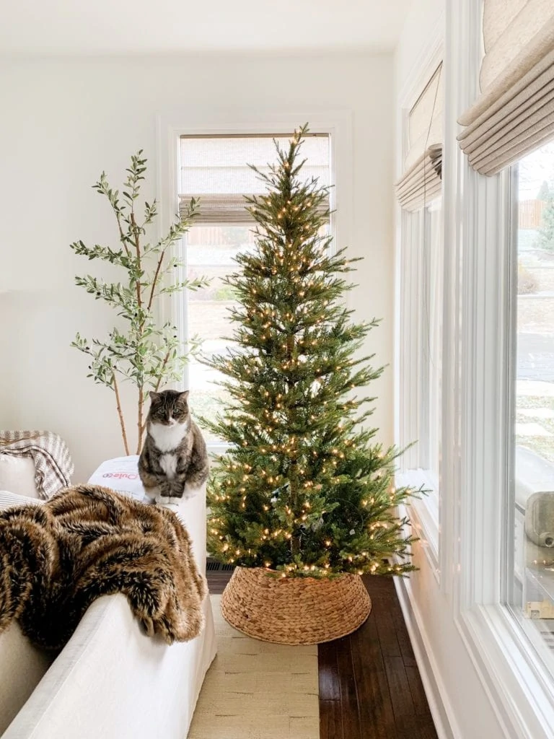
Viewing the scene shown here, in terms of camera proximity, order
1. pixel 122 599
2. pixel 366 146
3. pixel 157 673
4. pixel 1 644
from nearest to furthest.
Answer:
1. pixel 1 644
2. pixel 122 599
3. pixel 157 673
4. pixel 366 146

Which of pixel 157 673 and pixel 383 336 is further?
pixel 383 336

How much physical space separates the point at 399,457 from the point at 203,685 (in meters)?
1.46

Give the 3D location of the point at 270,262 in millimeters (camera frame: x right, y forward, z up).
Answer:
(-25, 2451, 433)

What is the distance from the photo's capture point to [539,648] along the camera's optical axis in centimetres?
146

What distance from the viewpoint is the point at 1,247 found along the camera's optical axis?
342 centimetres

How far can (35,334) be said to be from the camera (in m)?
3.46

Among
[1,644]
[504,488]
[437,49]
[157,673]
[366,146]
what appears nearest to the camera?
[1,644]

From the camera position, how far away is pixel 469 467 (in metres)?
1.78

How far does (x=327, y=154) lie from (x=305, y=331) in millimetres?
1376

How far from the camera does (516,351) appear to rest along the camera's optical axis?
1.65 metres

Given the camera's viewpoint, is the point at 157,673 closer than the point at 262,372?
Yes

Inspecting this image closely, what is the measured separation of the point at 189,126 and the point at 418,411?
1962 millimetres

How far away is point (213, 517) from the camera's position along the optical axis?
257cm

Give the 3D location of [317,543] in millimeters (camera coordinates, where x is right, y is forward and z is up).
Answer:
(170, 2527, -722)

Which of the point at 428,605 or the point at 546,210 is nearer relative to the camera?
the point at 546,210

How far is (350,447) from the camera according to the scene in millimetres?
2525

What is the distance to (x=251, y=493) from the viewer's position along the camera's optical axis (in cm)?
254

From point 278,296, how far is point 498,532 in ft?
3.95

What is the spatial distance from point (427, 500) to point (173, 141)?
2.30 meters

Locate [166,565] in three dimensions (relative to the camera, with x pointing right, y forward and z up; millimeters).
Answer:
(-253, 1385, -447)

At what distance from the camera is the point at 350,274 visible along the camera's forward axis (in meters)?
3.37

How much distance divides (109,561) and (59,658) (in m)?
0.29
